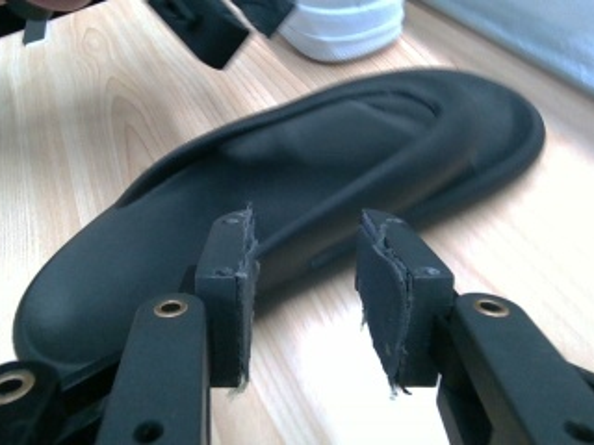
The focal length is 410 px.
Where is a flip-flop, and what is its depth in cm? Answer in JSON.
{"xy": [403, 143], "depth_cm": 17.1}
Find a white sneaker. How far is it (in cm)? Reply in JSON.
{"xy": [336, 30], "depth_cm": 27.3}
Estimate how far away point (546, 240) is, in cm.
19.4
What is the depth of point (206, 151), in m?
0.21
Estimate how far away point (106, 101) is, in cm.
31.1
